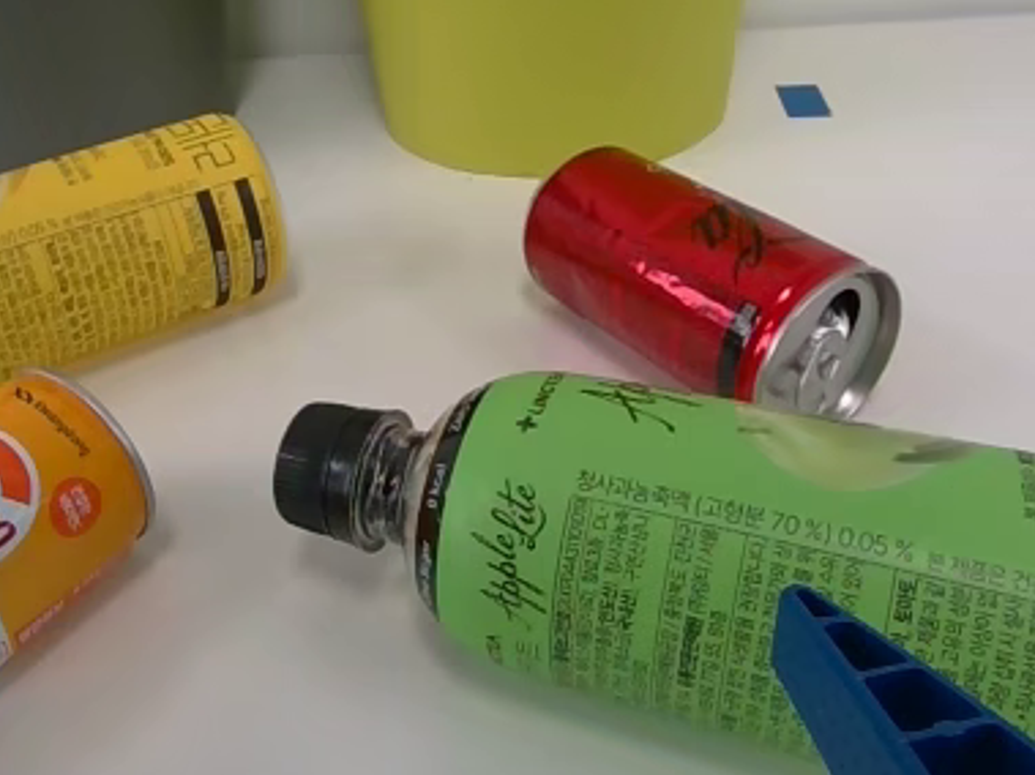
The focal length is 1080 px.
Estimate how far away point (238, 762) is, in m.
0.224
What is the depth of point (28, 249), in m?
0.318
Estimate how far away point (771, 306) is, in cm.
26.6
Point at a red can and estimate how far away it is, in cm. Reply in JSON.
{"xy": [705, 290], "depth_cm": 28.0}
